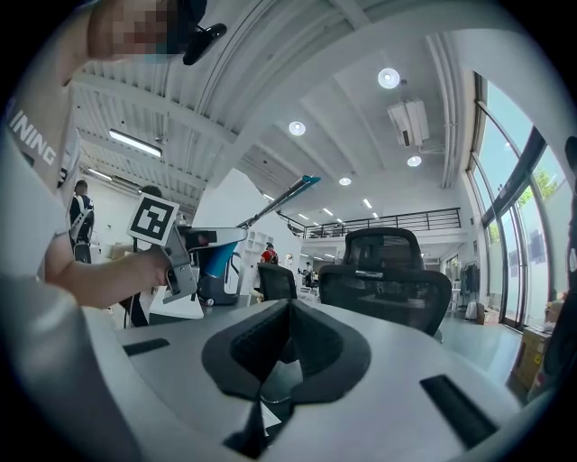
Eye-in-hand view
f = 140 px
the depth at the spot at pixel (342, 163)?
5449 mm
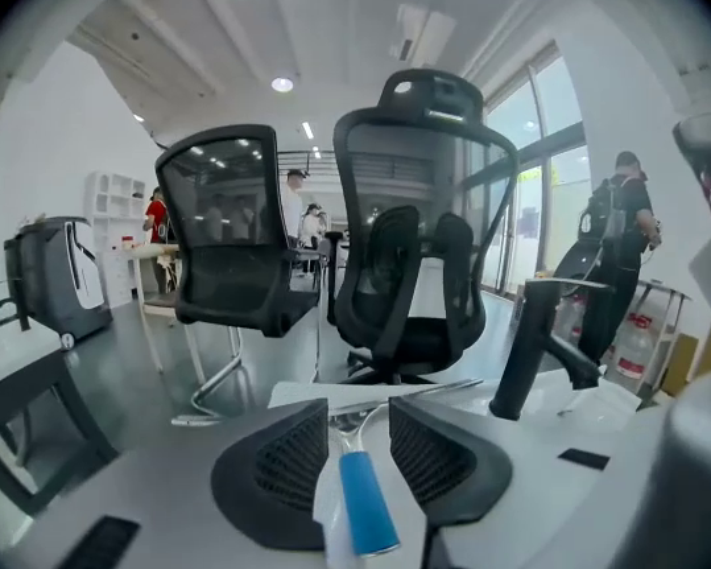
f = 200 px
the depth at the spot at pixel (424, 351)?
516 mm
